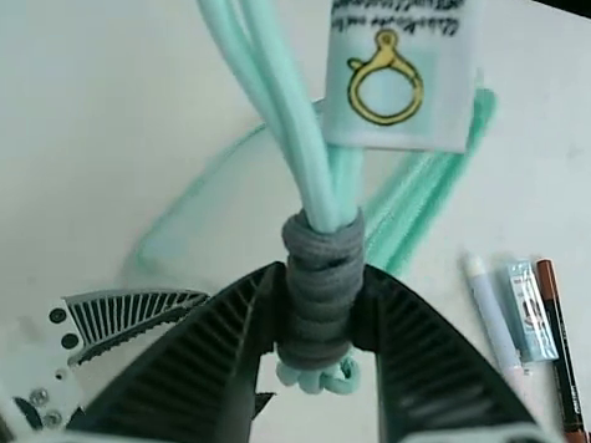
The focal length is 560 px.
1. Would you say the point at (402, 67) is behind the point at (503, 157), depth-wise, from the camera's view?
no
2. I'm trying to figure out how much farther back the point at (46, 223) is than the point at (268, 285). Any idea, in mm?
That's about 234 mm.
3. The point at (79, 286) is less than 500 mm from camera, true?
yes
